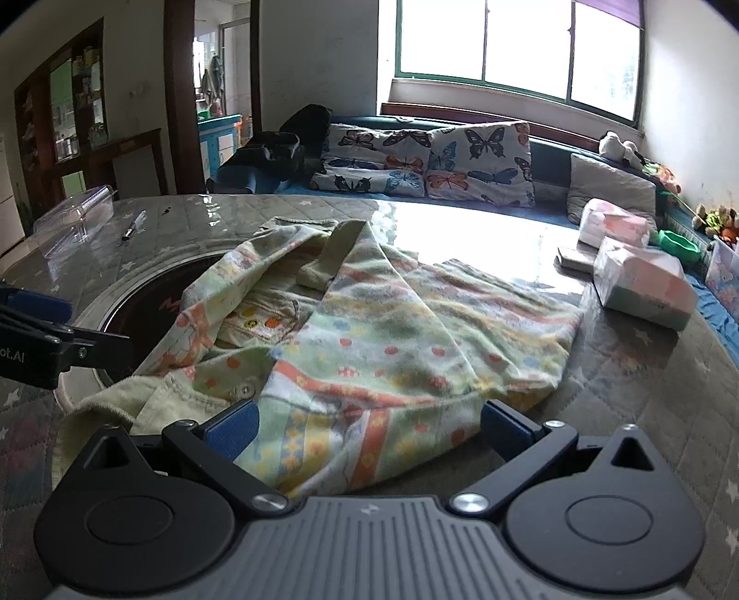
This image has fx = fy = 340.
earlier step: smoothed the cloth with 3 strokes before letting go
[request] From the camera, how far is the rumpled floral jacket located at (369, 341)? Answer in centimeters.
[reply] approx. 24.6 cm
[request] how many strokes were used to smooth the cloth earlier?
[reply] 3 strokes
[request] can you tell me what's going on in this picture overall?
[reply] a robot gripper with blue pads is facing a rumpled, colourful patterned cloth on a table. behind it there's a blue sofa with butterfly-print cushions under a bright window. a few packs and other bits sit around the edges of the table.
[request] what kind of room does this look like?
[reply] a living room in a home
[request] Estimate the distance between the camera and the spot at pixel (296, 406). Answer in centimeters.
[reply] approx. 18.4 cm
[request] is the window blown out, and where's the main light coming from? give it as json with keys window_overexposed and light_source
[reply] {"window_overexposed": true, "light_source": "daylight from the window at the back"}
